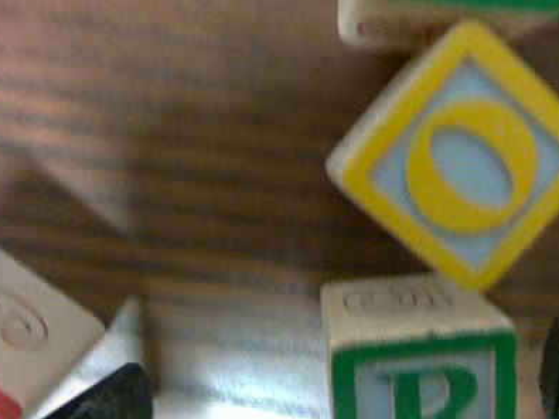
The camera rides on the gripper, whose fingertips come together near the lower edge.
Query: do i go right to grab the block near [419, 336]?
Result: Yes.
